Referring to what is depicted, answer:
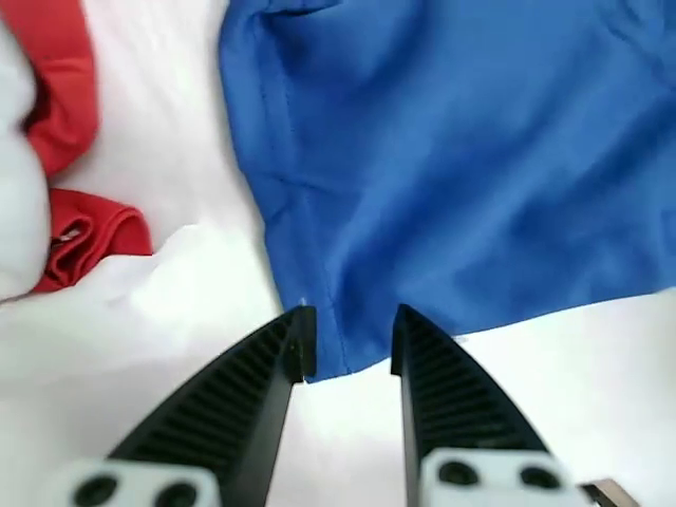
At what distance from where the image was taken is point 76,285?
0.157 m

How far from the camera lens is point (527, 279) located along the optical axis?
0.625 ft

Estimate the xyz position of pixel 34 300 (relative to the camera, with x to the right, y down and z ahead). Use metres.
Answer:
(-0.098, 0.015, 0.154)

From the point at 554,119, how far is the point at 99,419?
9.02 inches

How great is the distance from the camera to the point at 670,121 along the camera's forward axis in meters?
0.168

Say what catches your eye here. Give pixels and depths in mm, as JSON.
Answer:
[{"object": "red cloth", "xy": [63, 86], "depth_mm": 143}, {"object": "blue shirt", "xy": [475, 158], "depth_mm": 173}]

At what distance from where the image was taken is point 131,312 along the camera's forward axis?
16.5cm

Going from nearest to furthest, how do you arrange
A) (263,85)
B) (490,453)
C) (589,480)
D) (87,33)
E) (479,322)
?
(490,453) < (87,33) < (263,85) < (479,322) < (589,480)

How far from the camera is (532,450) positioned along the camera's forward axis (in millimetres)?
80

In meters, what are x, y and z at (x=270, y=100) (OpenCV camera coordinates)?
(-0.023, -0.053, 0.166)

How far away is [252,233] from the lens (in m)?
0.184

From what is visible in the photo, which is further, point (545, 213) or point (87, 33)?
point (545, 213)

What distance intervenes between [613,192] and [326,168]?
0.348 ft

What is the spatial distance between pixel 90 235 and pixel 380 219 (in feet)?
0.337

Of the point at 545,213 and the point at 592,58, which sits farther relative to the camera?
the point at 545,213

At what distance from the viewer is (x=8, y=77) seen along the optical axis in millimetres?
134

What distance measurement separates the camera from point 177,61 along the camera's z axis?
0.161m

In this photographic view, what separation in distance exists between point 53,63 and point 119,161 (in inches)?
1.66
